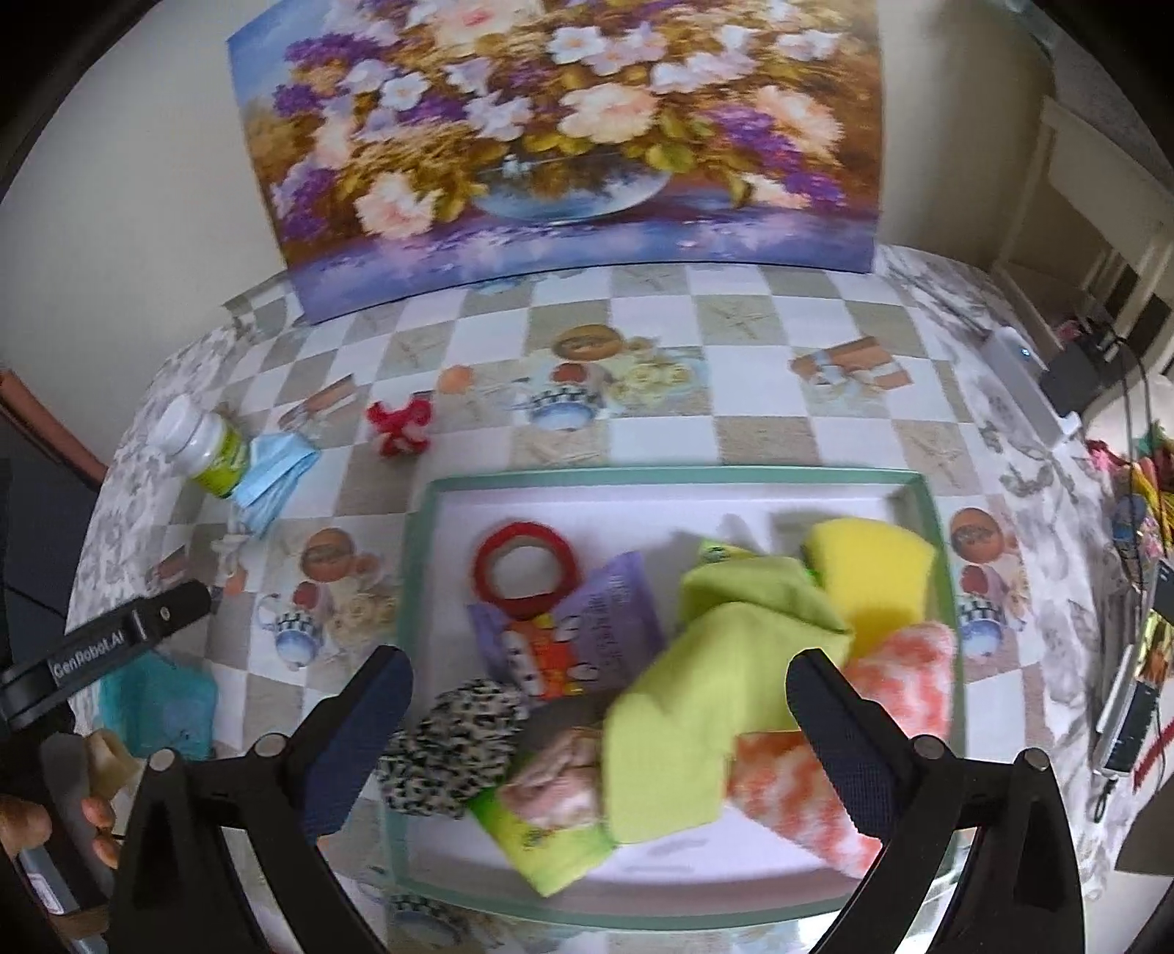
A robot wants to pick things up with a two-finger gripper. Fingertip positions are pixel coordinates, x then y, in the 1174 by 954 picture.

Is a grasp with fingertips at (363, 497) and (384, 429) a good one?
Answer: No

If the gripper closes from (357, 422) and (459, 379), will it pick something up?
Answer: No

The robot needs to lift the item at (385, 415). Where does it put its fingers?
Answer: [[366, 443], [441, 425]]

